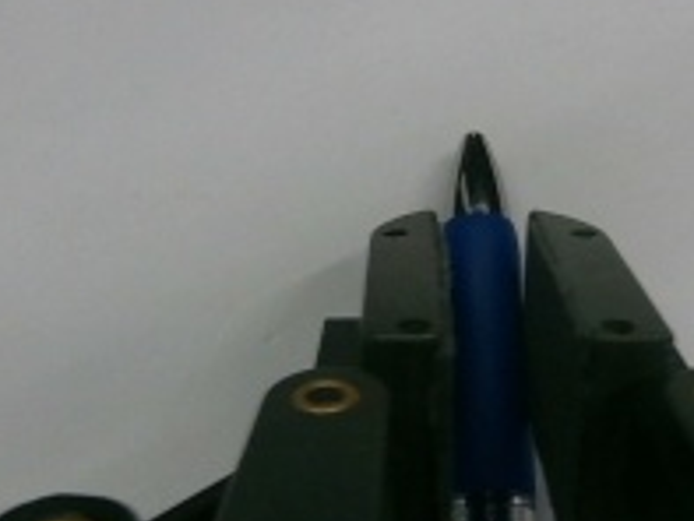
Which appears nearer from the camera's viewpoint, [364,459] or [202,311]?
[364,459]

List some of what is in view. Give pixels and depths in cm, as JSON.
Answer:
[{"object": "blue pen", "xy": [487, 336], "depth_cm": 9.3}]

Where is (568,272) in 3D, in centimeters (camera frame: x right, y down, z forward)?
(2.5, 0.1, 8.3)

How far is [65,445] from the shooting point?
0.106m

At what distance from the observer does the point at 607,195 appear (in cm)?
11.7

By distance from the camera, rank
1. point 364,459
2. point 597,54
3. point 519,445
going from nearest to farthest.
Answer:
point 364,459, point 519,445, point 597,54

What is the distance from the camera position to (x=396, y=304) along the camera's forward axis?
8.1 centimetres

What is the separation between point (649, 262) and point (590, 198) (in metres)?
0.014

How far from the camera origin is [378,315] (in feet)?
0.262

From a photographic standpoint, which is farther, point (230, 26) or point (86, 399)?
point (230, 26)

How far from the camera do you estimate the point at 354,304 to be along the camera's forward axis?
11.2 centimetres

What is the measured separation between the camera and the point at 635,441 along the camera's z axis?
7.2 cm

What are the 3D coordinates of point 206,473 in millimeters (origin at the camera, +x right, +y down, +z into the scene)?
(-18, 28, 102)

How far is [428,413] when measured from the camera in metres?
0.076

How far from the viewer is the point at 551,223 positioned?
0.095 metres

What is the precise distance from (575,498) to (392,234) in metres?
0.041

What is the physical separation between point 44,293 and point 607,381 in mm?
84

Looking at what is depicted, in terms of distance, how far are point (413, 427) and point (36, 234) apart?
0.243ft
